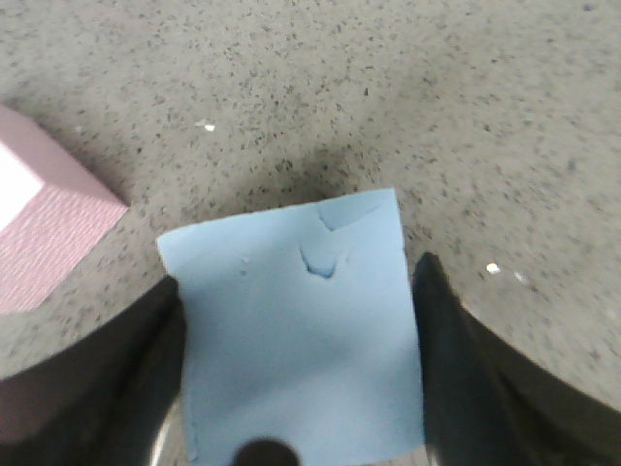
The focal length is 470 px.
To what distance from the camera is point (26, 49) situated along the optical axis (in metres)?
0.22

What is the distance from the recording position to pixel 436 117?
20.6cm

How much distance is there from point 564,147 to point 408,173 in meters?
0.07

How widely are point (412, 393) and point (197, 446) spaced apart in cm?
4.8

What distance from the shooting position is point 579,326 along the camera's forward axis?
0.630ft

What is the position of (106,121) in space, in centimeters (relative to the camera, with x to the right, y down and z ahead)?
(-9.2, -4.0, 21.5)

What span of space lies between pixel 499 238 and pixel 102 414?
168 millimetres

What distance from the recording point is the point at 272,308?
106 mm

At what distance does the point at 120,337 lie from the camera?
0.08m

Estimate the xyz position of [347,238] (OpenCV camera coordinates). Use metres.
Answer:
(0.008, 0.006, 0.109)

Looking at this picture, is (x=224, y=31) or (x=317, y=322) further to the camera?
(x=224, y=31)

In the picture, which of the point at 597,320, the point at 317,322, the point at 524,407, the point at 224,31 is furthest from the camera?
the point at 224,31

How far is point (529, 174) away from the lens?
200 millimetres

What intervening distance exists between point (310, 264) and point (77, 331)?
0.15 m

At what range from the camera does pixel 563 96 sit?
203 mm

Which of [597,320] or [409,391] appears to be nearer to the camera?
[409,391]

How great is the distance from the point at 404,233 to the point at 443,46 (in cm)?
8.4

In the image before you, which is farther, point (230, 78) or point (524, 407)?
point (230, 78)

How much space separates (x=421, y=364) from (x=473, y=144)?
4.85 inches

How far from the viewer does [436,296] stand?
0.10 m

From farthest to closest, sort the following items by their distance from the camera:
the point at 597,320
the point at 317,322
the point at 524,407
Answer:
the point at 597,320 > the point at 317,322 > the point at 524,407

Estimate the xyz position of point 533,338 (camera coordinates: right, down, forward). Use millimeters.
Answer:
(89, 51, 193)

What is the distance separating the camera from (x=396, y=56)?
0.691ft
